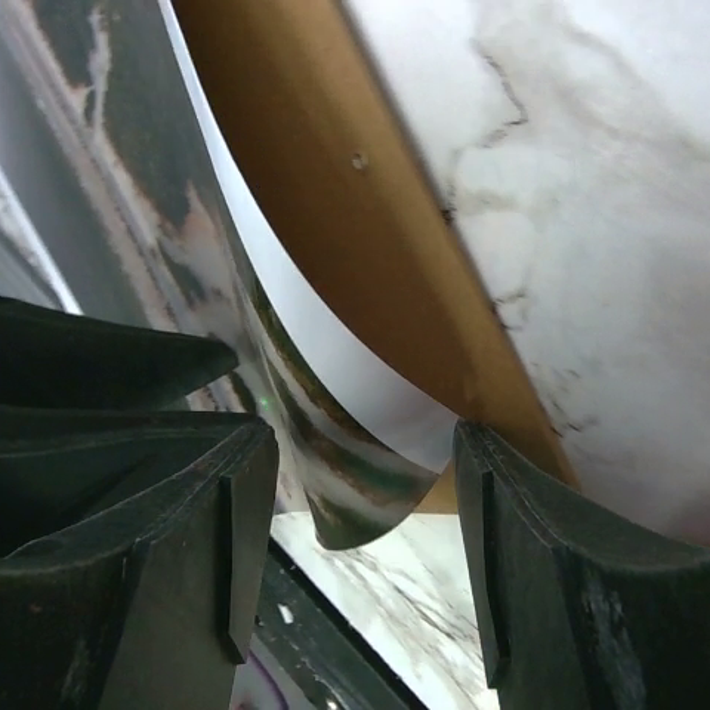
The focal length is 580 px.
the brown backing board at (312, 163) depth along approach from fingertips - 51 mm
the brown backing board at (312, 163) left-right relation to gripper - left
